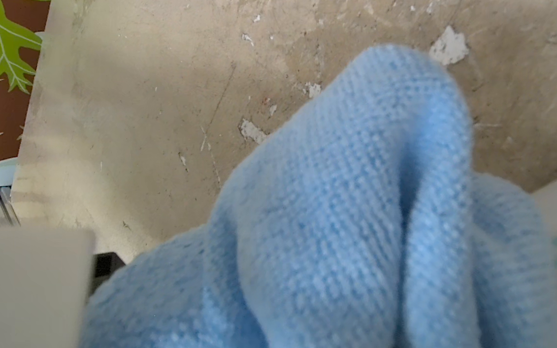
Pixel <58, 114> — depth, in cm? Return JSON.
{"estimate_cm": 43}

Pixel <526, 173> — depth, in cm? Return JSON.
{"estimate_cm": 10}

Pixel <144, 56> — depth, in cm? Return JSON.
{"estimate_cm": 29}

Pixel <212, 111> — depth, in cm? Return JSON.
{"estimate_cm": 22}

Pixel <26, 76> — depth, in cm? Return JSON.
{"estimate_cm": 56}

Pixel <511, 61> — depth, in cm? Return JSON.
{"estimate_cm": 10}

